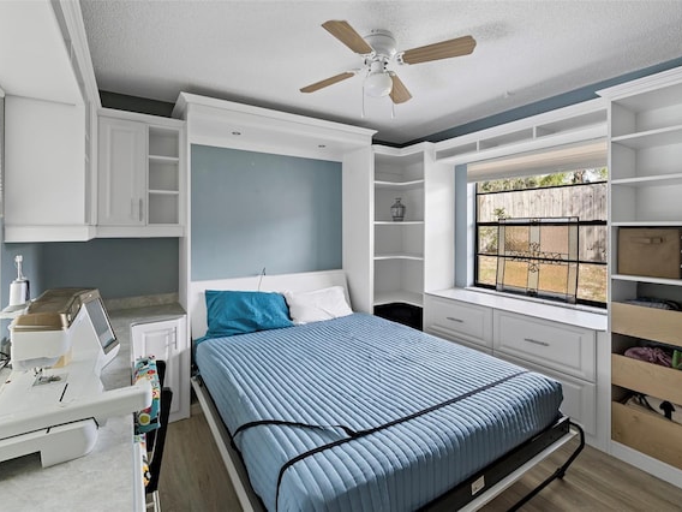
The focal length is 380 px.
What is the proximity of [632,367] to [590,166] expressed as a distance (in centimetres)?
157

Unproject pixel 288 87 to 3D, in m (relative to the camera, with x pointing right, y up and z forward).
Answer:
(-0.40, 1.31, 2.98)

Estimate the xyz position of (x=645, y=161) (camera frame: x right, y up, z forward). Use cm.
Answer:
(210, 65, 258)

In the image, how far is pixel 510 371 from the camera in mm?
2290

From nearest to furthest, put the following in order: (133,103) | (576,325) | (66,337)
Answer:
(66,337) < (576,325) < (133,103)

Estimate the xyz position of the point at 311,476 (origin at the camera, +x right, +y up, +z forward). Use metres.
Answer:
(-0.11, -0.82, 1.43)

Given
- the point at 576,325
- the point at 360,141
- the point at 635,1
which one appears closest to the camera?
the point at 635,1

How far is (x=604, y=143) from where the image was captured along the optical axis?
113 inches

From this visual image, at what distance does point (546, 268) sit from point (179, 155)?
3327 mm

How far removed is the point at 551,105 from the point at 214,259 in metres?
3.20

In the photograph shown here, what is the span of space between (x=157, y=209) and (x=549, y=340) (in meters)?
3.25

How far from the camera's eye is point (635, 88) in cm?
228

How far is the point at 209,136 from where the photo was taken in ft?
11.2

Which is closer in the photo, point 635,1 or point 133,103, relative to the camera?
point 635,1

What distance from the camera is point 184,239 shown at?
3124mm

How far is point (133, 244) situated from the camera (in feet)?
10.5

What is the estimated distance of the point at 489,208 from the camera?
3.96 m

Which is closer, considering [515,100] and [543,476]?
[543,476]

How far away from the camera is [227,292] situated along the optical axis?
3.34 metres

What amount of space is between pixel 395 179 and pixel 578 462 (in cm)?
324

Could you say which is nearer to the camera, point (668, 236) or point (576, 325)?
point (668, 236)

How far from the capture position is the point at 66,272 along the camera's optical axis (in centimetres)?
293

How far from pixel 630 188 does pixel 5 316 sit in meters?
3.45
